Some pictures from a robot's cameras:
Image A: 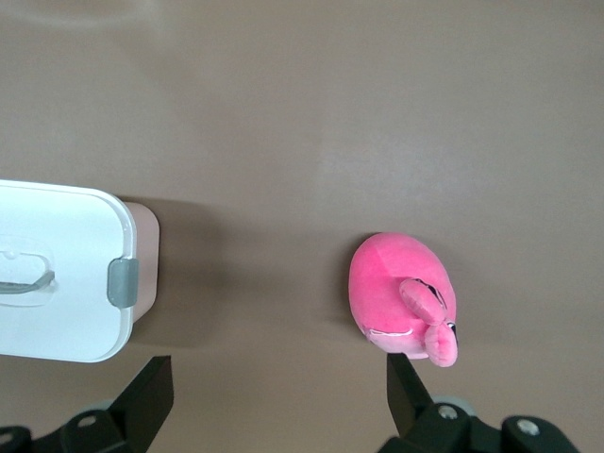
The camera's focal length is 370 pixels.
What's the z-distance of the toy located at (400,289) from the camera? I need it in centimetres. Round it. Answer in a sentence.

Judging by eye, the toy located at (400,289) is 44 cm from the camera.

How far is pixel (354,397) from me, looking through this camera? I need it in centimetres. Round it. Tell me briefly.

Along the camera's viewing axis, pixel (354,397) is 63 cm out.

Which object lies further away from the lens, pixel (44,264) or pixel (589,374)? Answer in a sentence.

Given pixel (44,264) and pixel (589,374), the farther one from the lens is pixel (589,374).

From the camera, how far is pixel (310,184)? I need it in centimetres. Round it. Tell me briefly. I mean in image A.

The z-distance from the camera to pixel (310,184) is 61 cm.

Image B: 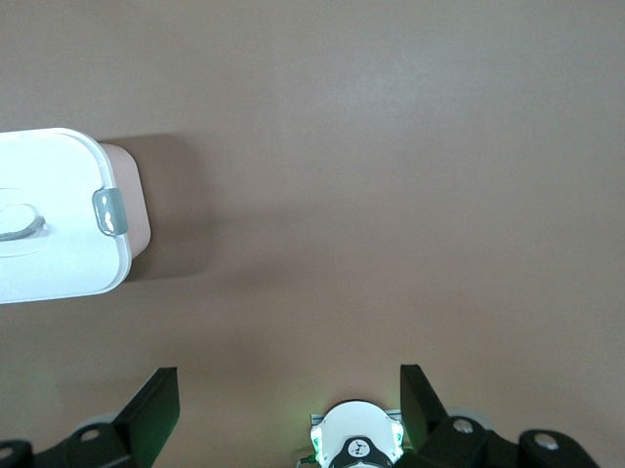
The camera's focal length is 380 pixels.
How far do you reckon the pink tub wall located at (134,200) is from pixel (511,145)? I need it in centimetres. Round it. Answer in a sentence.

The pink tub wall located at (134,200) and pixel (511,145) sit about 63 cm from each other.

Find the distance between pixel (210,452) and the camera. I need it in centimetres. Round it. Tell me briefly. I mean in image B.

The photo places pixel (210,452) at a depth of 80 cm.

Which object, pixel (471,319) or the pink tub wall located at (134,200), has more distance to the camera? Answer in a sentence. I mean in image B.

Measured from the camera, the farther of pixel (471,319) and the pink tub wall located at (134,200) is pixel (471,319).

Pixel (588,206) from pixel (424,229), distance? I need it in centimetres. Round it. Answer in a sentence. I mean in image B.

Taking depth into account, pixel (588,206) and pixel (424,229) are 29 cm apart.

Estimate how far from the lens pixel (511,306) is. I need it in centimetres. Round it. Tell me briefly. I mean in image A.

The camera sees pixel (511,306) at a depth of 60 cm.

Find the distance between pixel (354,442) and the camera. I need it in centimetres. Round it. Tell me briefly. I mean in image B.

The distance between the lens and pixel (354,442) is 67 cm.

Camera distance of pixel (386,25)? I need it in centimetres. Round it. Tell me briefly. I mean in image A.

In camera coordinates, pixel (386,25) has a depth of 58 cm.

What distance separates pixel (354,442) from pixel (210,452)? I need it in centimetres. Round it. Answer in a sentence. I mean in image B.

The direct distance between pixel (354,442) and pixel (210,452) works out to 34 cm.

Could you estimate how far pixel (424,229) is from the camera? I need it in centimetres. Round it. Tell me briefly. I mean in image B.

The z-distance from the camera to pixel (424,229) is 67 cm.

